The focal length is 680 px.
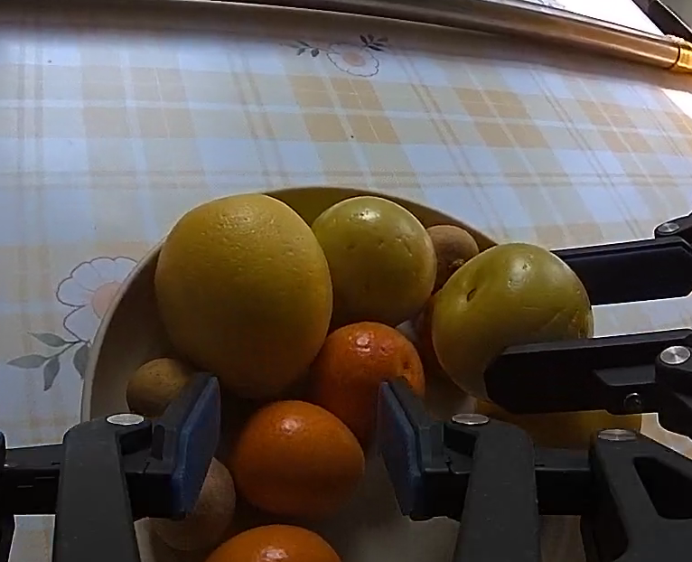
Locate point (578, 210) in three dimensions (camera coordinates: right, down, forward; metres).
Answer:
(0.129, -0.037, 0.358)

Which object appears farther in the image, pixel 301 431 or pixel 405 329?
pixel 405 329

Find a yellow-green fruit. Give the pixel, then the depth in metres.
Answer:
(377, 261), 0.225 metres

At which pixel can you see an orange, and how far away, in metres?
(300,455), 0.165 metres

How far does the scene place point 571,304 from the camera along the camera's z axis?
0.18m

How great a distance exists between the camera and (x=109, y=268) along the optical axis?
0.768ft

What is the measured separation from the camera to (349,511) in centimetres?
20.8

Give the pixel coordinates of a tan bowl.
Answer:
(110, 333)

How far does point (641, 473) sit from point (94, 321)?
18.3 centimetres

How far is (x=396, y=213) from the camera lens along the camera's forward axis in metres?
0.23

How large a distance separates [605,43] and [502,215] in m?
0.24

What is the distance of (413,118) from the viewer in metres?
0.35

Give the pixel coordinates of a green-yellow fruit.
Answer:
(512, 320)

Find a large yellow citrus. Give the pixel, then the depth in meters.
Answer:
(246, 293), 0.187 meters

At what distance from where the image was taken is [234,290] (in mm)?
187

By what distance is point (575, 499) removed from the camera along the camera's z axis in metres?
0.10

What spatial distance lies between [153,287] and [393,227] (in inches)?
3.25

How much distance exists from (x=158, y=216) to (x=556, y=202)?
212 millimetres

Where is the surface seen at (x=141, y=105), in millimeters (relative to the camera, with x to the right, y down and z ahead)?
(-91, -78, 286)

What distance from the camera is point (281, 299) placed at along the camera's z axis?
192 mm

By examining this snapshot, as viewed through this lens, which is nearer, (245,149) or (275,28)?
(245,149)

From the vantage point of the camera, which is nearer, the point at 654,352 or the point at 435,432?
the point at 435,432
